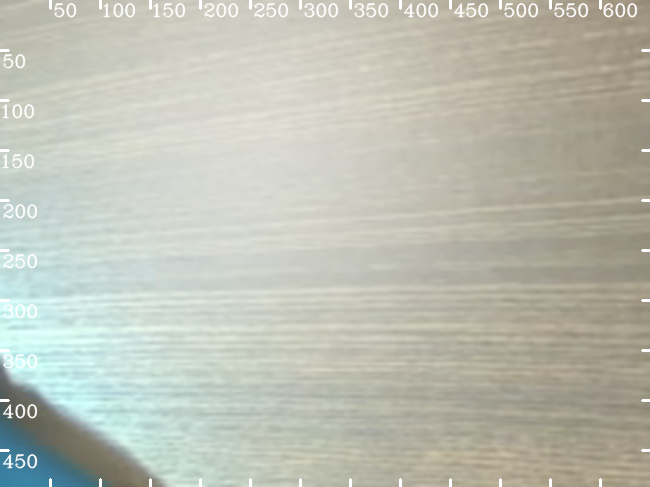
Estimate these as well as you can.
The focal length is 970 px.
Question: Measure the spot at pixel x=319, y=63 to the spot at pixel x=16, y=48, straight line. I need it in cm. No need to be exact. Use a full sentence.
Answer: A straight line from the spot at pixel x=319, y=63 to the spot at pixel x=16, y=48 would be 14 cm long.

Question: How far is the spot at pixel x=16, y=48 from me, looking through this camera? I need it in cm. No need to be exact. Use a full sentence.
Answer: The camera is separated from the spot at pixel x=16, y=48 by 40 cm.

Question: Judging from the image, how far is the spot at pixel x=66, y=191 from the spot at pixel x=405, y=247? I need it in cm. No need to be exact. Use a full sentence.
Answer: From the spot at pixel x=66, y=191 to the spot at pixel x=405, y=247 it is 14 cm.

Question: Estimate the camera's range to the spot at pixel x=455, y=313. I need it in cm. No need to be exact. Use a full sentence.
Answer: The distance from the camera to the spot at pixel x=455, y=313 comes out to 32 cm.

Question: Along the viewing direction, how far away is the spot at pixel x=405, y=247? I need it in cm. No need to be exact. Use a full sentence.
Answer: From the viewpoint of this photo, the spot at pixel x=405, y=247 is 33 cm away.

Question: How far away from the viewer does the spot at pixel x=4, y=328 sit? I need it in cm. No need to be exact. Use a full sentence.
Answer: Looking through the camera, the spot at pixel x=4, y=328 is about 37 cm away.

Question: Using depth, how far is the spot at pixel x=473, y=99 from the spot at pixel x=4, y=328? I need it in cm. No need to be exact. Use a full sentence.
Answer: The distance separating the spot at pixel x=473, y=99 and the spot at pixel x=4, y=328 is roughly 20 cm.

